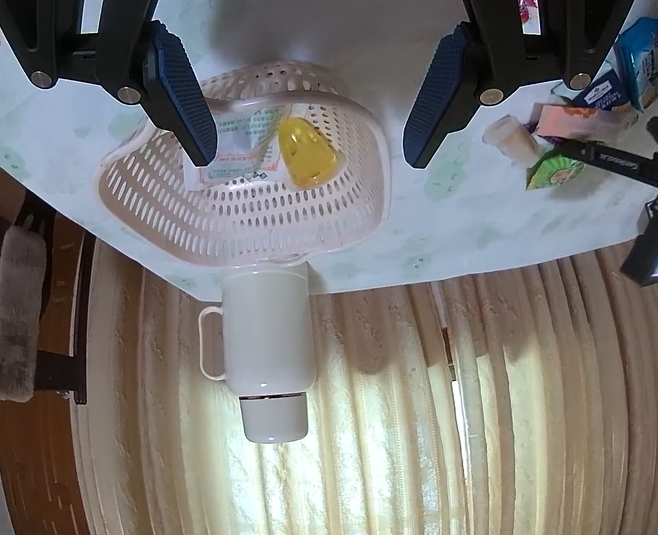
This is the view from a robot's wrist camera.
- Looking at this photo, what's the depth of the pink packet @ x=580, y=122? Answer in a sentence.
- The depth of the pink packet @ x=580, y=122 is 0.197 m.
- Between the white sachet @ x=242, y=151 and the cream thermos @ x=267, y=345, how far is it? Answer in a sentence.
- A straight line from the cream thermos @ x=267, y=345 to the white sachet @ x=242, y=151 would be 0.251 m long.
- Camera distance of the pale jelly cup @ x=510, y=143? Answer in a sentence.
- Measured from the camera, the pale jelly cup @ x=510, y=143 is 0.236 m away.
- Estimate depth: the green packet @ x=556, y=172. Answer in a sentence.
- The camera depth at the green packet @ x=556, y=172 is 0.284 m.
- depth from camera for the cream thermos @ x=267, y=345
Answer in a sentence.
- Looking through the camera, the cream thermos @ x=267, y=345 is about 0.385 m away.
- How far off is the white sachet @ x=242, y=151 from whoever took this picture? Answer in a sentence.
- The z-distance from the camera to the white sachet @ x=242, y=151 is 0.201 m.
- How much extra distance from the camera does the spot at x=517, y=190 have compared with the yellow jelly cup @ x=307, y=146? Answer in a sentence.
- Compared with the yellow jelly cup @ x=307, y=146, the spot at x=517, y=190 is farther from the lens by 0.127 m.
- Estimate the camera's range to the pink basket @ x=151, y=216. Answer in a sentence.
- From where the picture was taken, the pink basket @ x=151, y=216 is about 0.204 m away.
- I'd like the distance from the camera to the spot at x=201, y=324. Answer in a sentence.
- The camera is separated from the spot at x=201, y=324 by 0.420 m.
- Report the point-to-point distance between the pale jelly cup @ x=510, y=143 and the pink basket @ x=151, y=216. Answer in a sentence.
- Between the pale jelly cup @ x=510, y=143 and the pink basket @ x=151, y=216, the distance is 0.289 m.
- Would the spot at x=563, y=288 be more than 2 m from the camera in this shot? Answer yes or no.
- No
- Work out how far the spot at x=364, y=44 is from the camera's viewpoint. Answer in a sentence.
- The photo places the spot at x=364, y=44 at a depth of 0.162 m.
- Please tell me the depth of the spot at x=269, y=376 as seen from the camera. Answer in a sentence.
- In this image, the depth of the spot at x=269, y=376 is roughly 0.373 m.
